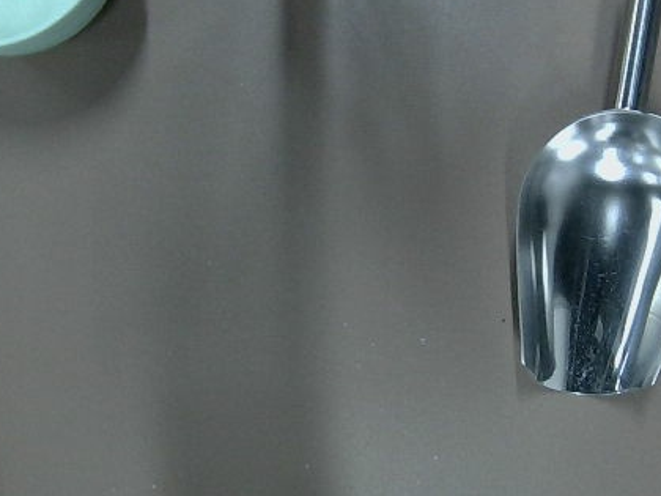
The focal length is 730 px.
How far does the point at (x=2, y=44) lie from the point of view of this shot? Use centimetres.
37.0 centimeters.
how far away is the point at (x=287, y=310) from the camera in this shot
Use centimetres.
It's roughly 40.1 centimeters from the lens.
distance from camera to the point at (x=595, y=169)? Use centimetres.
Around 35.8 centimeters.
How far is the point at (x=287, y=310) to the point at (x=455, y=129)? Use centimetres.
Somewhere around 13.6 centimeters.
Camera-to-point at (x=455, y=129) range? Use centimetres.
Looks like 40.2 centimeters.
